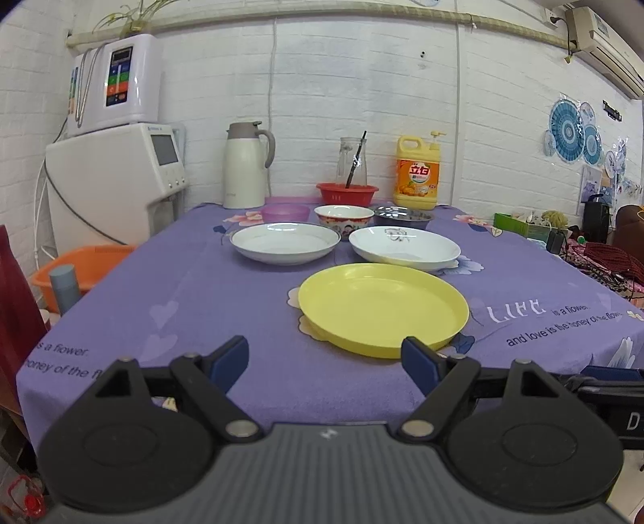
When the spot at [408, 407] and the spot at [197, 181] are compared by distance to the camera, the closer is the spot at [408, 407].
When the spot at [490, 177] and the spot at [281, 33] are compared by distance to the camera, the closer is the spot at [281, 33].
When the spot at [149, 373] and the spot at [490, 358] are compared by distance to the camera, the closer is the spot at [149, 373].
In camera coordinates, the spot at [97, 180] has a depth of 618 mm.
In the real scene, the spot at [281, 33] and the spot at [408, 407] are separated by 1054 mm, point to point.
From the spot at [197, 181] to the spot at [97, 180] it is 350 mm.
